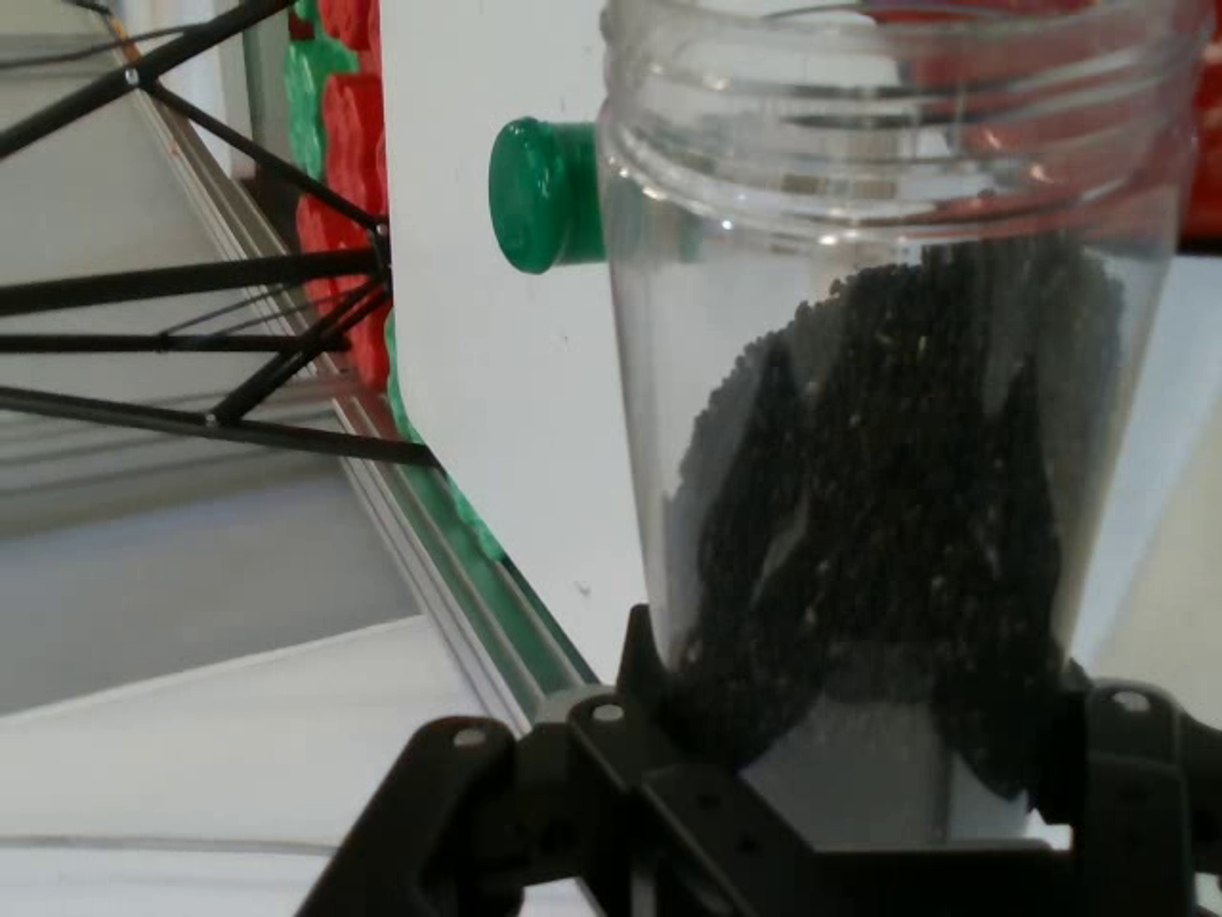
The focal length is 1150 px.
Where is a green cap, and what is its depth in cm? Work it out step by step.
Position in the image: (545, 195)
Edge pixels: (538, 120), (549, 268)
Size in the image = sqrt((549 - 538)**2 + (268 - 120)**2) = 148 px
True size ~ 3.4 cm
Depth = focal length * true size / size in the image = 1150 * 3.4 / 148 = 26.4 cm
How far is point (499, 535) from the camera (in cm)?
67.0
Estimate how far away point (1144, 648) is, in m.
0.26
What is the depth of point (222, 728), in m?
0.82
